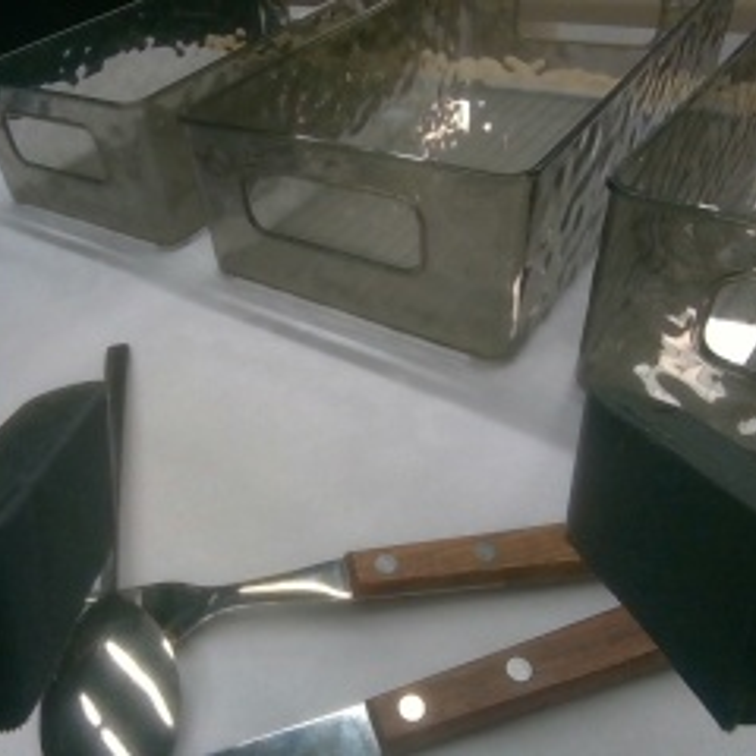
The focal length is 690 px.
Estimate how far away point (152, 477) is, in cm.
24.0
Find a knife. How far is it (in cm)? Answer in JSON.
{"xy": [596, 653], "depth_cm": 16.2}
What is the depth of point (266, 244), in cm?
29.7
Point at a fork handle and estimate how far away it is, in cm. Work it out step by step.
Location: (518, 559)
Edges: (462, 536), (469, 586)
Apparent span = √((469 − 462)² + (586 − 536)²) = 50 px
Physical span ≈ 1.3 cm
Depth = focal length × physical span ÷ apparent span = 690 × 1.3 ÷ 50 = 17.9 cm
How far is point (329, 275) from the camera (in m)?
0.283
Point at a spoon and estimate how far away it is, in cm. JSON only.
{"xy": [111, 704], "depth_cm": 17.8}
